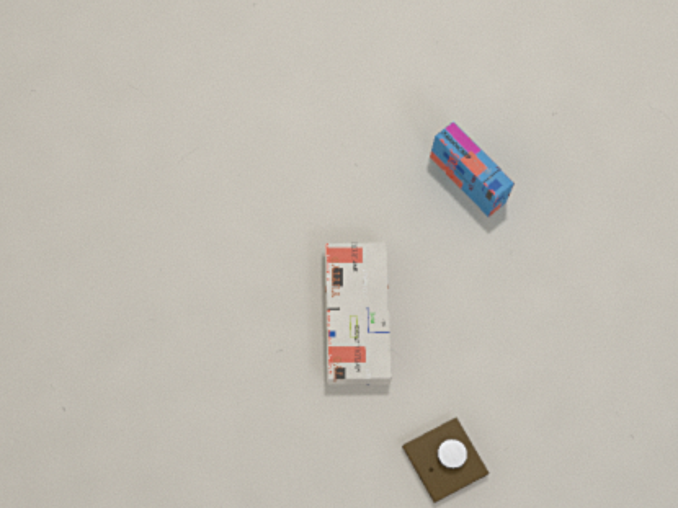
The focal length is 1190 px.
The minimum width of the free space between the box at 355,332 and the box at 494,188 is 0.105 meters.
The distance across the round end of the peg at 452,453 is 0.027 meters.
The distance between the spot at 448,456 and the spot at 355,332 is 0.150 meters.
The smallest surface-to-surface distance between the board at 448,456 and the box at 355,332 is 0.060 meters.
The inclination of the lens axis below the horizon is 68°.
